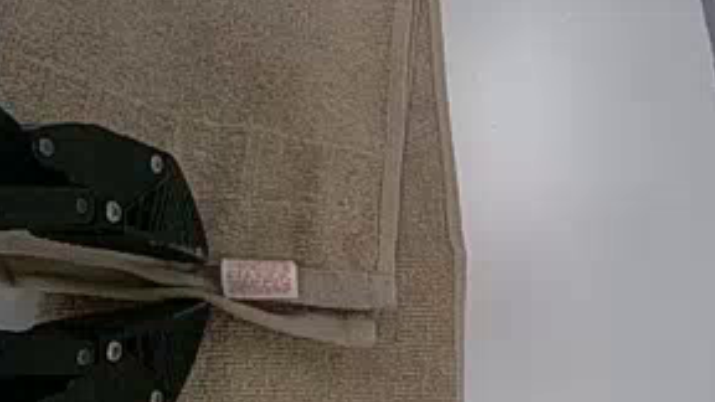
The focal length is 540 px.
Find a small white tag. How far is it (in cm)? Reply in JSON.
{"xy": [256, 279], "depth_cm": 20.2}
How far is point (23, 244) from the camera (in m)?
0.173
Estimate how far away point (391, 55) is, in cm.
26.8
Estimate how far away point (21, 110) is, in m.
0.196
